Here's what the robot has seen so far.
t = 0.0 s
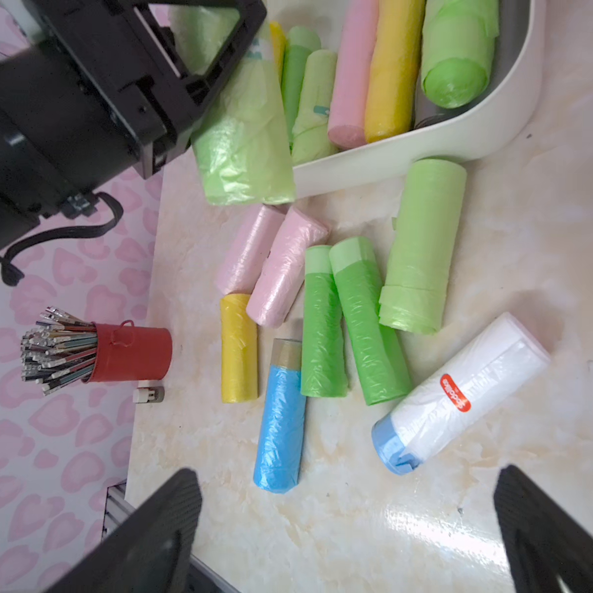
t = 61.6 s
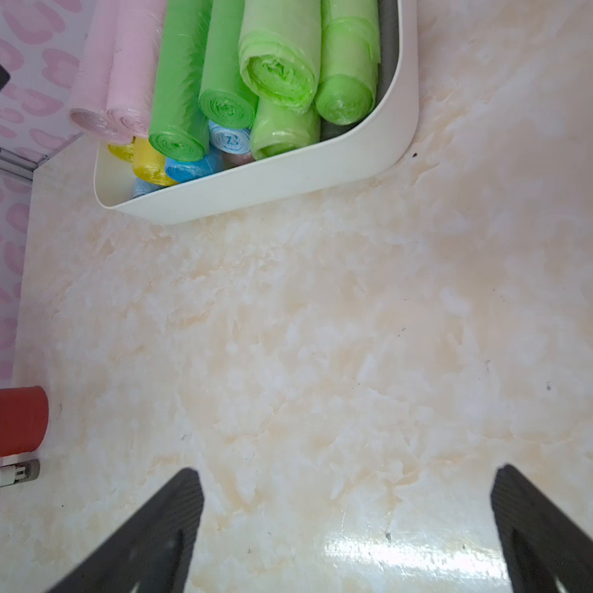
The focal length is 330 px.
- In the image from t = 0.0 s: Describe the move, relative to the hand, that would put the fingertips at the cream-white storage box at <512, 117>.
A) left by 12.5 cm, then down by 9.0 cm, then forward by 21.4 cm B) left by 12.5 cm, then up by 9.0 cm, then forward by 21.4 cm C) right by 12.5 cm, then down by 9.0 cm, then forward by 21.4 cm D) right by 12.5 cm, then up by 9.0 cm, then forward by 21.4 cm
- D
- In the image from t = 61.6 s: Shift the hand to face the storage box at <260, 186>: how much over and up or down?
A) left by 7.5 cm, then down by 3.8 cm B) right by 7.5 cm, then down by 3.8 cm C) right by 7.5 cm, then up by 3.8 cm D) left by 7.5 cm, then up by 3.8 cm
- D
